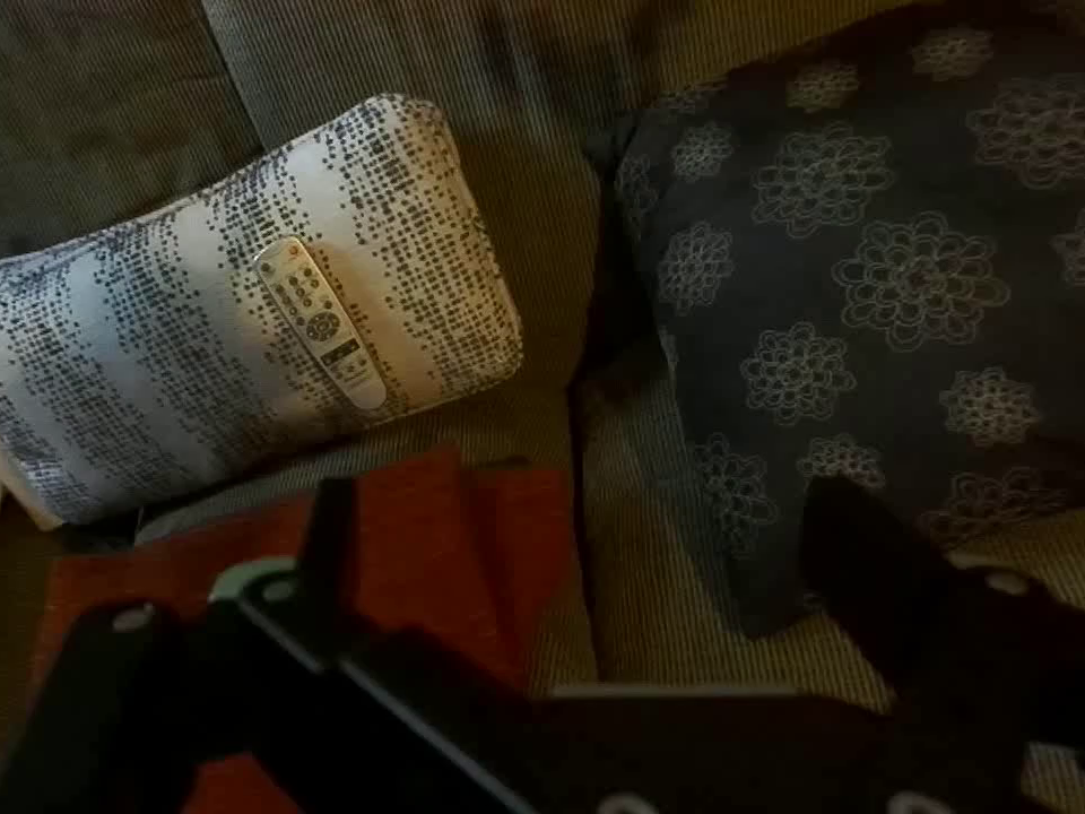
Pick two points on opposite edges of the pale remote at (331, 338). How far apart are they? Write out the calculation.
Real size: about 16.7 cm
Opposite edges: (269, 245), (378, 406)
Size in pixels = sqrt((378 - 269)^2 + (406 - 245)^2) = 194 px
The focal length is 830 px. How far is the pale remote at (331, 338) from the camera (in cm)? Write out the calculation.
Distance from the camera = focal length * real size / size in pixels = 830 * 16.7 / 194 = 71.4 cm
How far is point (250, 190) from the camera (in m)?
0.693
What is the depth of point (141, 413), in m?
0.777
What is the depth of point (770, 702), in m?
0.096
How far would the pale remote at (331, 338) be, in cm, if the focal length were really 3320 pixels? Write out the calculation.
Distance from the camera = focal length * real size / size in pixels = 3320 * 16.7 / 194 = 285.8 cm
